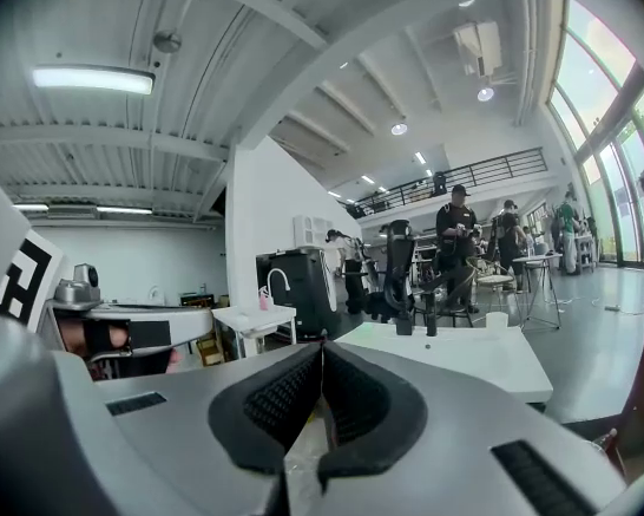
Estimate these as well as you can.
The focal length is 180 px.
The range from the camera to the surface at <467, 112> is 366.6 cm.
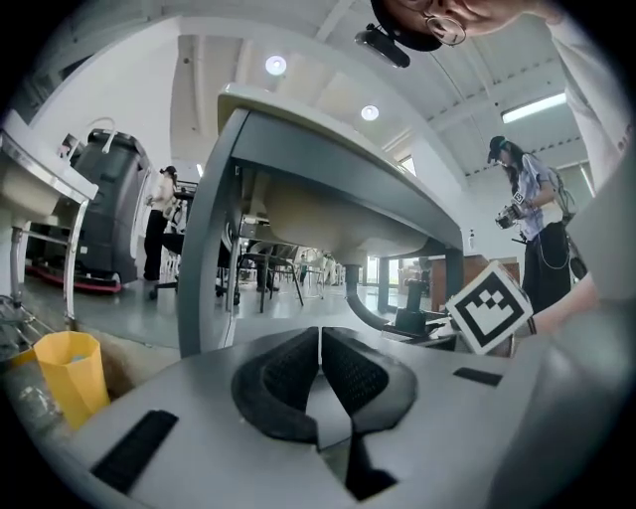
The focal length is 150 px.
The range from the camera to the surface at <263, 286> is 95.8 cm.
